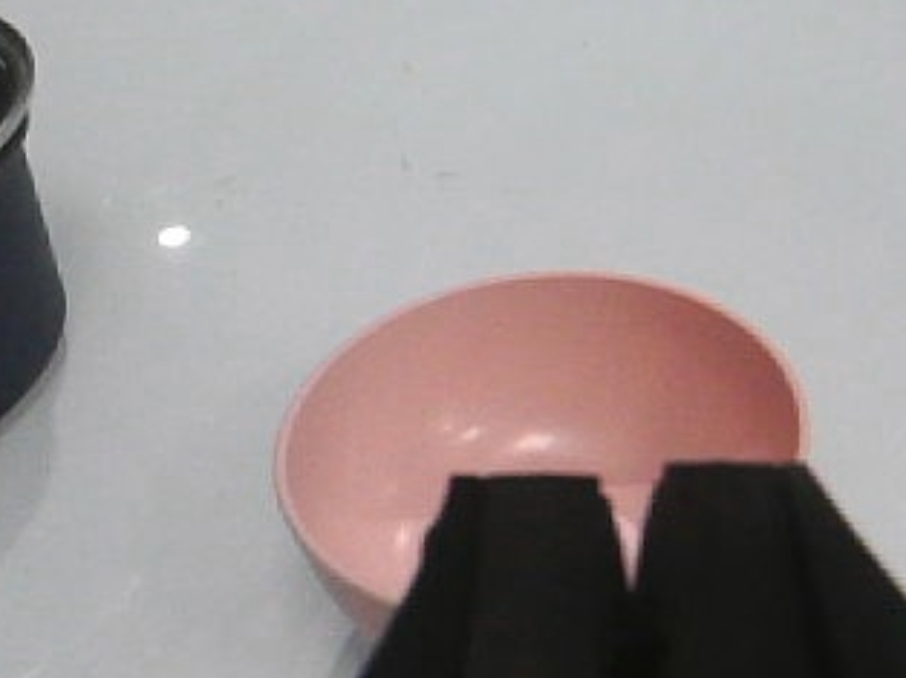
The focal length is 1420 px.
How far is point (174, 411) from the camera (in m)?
0.466
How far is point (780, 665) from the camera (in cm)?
8.9
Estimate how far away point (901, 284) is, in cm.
50.6
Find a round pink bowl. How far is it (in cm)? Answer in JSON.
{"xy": [610, 379], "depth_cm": 42.6}
